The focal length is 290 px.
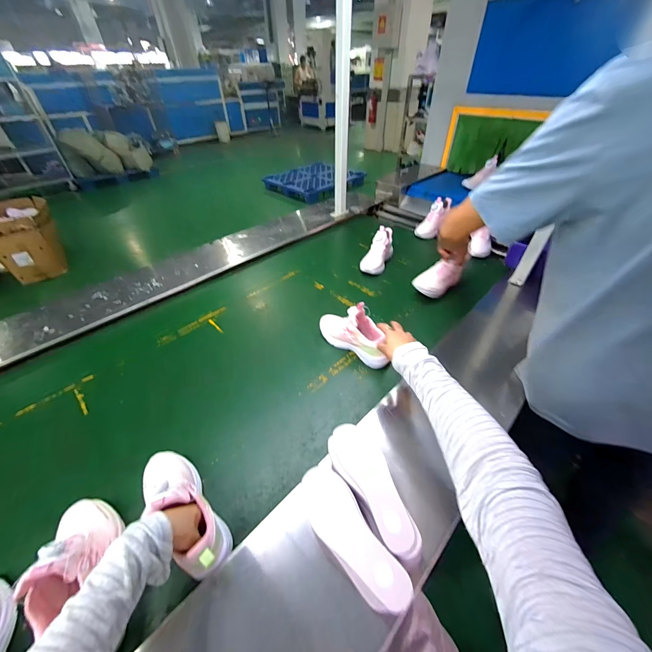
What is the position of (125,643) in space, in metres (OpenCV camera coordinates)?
(-0.287, 0.455, 0.409)

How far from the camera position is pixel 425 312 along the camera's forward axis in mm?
920

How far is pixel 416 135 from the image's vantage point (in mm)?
1918

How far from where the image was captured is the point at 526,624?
0.735 feet

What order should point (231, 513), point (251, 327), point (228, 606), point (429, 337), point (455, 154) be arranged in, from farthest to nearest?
point (455, 154) > point (251, 327) > point (429, 337) > point (231, 513) > point (228, 606)

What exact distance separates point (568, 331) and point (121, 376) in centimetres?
100.6

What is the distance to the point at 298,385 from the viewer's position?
2.391ft

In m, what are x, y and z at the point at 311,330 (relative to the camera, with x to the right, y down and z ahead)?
(-0.044, 0.014, 0.876)

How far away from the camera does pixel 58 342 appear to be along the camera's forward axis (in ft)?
2.598

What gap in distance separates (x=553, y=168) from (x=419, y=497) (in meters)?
0.655

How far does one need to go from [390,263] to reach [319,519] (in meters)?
0.928

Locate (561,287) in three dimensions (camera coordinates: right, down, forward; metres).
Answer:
(0.424, -0.069, 0.513)

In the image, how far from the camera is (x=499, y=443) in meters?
0.372

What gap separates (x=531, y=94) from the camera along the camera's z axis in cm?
125.0

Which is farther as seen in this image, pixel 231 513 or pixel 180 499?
pixel 231 513

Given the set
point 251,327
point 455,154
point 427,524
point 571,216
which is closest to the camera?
point 571,216

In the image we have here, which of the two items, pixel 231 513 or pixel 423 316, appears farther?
pixel 423 316

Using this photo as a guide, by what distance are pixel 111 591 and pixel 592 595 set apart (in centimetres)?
47.0

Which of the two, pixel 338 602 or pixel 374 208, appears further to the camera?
pixel 374 208

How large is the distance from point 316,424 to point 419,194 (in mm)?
1387

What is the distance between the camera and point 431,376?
0.488 metres

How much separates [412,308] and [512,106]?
3.859 ft

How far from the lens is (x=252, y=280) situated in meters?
1.073
